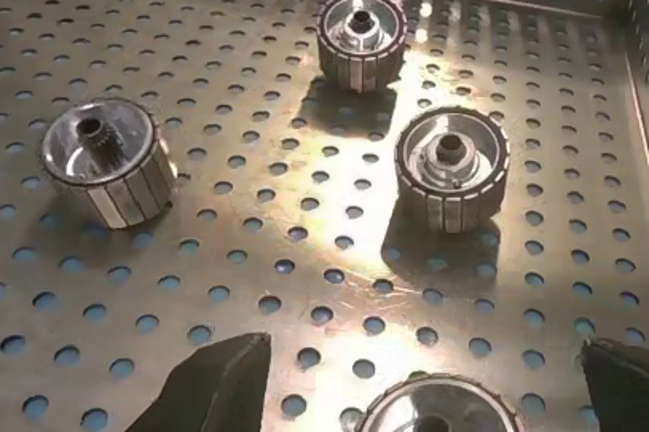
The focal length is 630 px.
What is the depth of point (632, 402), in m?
0.091
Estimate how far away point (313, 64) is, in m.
0.267
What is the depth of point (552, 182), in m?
0.222
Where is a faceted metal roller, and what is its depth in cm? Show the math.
Position in the image: (102, 149)
Opposite edges: (78, 106), (140, 222)
Span in the image = √((140 − 78)² + (222 − 106)²) = 132 px
Real span ≈ 3.9 cm
Depth = focal length × real span / span in the image = 630 × 3.9 / 132 = 18.6 cm
